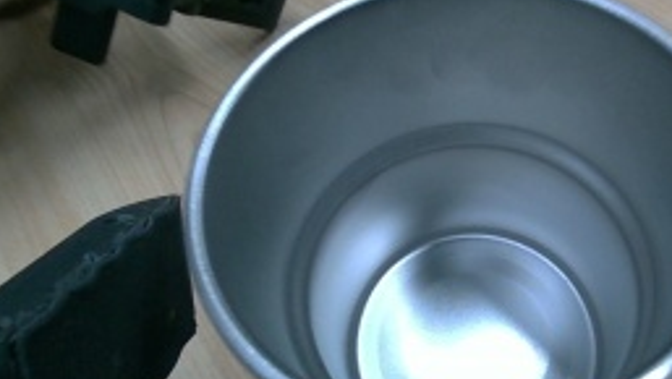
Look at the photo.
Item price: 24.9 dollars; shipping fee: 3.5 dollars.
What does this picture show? It shows a close view down into an empty, round metal cup on a light wood-look surface.
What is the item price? The item price is 24.9 dollars.
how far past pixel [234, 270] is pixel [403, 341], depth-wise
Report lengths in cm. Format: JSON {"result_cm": 6.6}
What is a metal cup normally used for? It is normally used for holding drinks.
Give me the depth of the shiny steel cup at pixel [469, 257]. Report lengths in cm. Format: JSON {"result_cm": 15.0}
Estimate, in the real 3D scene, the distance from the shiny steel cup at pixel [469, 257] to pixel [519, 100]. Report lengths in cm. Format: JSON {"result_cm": 5.2}
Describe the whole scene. The camera looks down into an empty, silvery metal container with a round rim and a shiny bottom. It is on a light wood-grain surface. A dark, rough-edged shape is at the lower left, and some dark objects are at the upper left.
